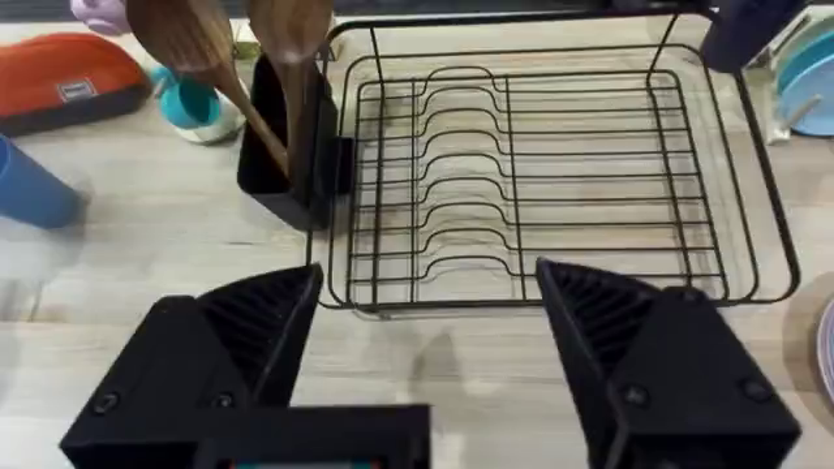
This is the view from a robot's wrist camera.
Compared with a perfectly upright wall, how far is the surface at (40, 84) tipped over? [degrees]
20 degrees.
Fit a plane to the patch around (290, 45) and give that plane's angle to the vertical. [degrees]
46 degrees.
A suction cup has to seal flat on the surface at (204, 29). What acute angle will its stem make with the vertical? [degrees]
47 degrees.
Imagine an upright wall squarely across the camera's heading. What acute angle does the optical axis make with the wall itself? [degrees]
20 degrees.
